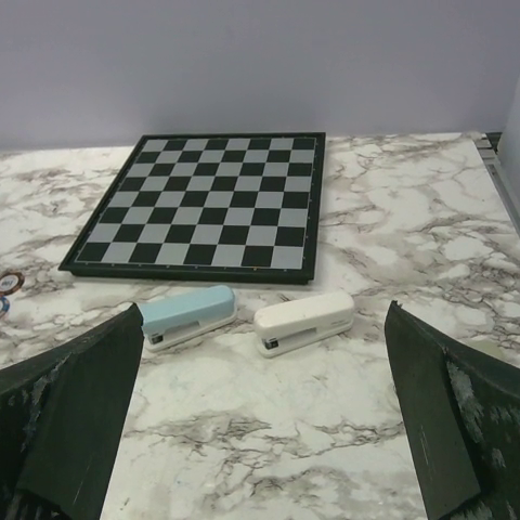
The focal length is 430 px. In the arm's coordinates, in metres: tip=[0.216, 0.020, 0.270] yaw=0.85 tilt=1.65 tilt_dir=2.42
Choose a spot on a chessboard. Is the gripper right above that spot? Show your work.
Chessboard: at (213, 208)
Where the gripper would land: (301, 518)
Error right in the image: about -0.104 m
Error up in the image: about 0.368 m
Image right, in the arm's axes = (cos(yaw), sin(yaw)) = (cos(0.85), sin(0.85)) = (0.660, 0.751)
Image up, in the arm's axes = (-sin(yaw), cos(yaw)) = (-0.751, 0.660)
Move = error right * image right + error up * image up = -0.104 * (0.660, 0.751) + 0.368 * (-0.751, 0.660) = (-0.345, 0.165) m
Goal = tip + move = (0.216, 0.020) + (-0.345, 0.165) = (-0.129, 0.185) m
Distance to move = sqrt((-0.345)^2 + 0.165^2) = 0.382 m
Lined up (within 0.02 m)? 0.382 >= 0.02, so no
